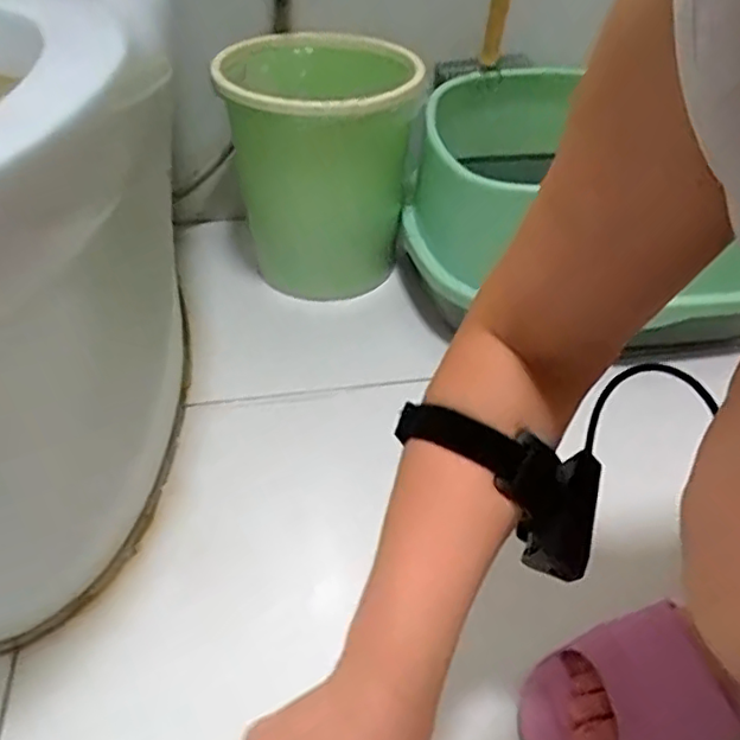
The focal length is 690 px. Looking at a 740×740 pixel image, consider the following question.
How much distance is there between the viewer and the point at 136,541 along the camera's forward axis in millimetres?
596

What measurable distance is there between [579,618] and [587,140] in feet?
1.177

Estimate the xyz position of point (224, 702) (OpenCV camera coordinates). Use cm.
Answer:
(-10.8, 24.8, 51.8)

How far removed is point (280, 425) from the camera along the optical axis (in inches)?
28.19

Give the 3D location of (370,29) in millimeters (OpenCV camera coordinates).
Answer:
(1, -420, 855)

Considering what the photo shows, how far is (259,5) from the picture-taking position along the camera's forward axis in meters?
0.800

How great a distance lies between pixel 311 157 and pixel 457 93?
213 mm

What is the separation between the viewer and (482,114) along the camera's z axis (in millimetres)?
861

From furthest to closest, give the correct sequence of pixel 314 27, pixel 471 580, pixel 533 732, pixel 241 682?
pixel 314 27 → pixel 241 682 → pixel 533 732 → pixel 471 580

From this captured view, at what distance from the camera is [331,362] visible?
0.778m

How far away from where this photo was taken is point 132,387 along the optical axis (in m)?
0.619

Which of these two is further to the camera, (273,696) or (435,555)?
(273,696)

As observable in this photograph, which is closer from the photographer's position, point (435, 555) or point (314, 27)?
point (435, 555)

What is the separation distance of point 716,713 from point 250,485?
1.368ft

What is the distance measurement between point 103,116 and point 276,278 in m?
0.489

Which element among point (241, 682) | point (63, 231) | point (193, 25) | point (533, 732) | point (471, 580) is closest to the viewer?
point (471, 580)

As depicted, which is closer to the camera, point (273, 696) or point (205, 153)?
point (273, 696)

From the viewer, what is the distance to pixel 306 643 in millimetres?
566

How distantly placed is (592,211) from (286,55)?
1.867 feet

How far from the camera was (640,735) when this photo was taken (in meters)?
0.448

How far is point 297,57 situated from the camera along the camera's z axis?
0.797 meters

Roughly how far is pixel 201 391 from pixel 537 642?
414 millimetres

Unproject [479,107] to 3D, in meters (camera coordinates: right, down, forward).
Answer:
(0.135, -0.322, 0.852)
